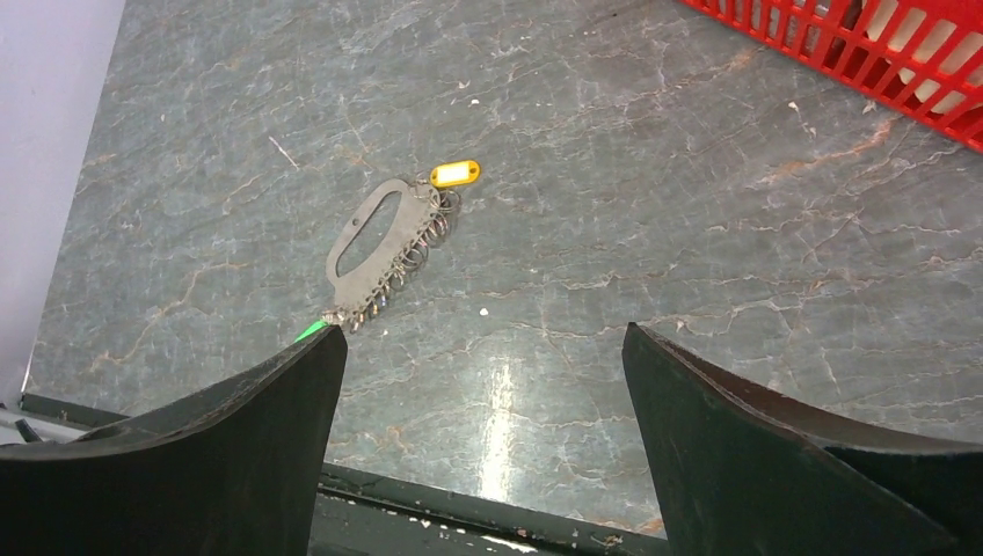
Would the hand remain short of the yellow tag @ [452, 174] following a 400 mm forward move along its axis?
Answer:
no
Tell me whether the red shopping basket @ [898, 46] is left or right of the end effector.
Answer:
Pretty sure it's right.
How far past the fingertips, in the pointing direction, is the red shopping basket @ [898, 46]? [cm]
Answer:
It's 20.5 cm.
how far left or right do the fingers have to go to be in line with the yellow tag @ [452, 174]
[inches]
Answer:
About 1.2 in to the left.
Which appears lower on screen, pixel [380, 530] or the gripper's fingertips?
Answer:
In the picture, pixel [380, 530] appears lower than the gripper's fingertips.
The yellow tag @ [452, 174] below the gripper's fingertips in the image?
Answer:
No.
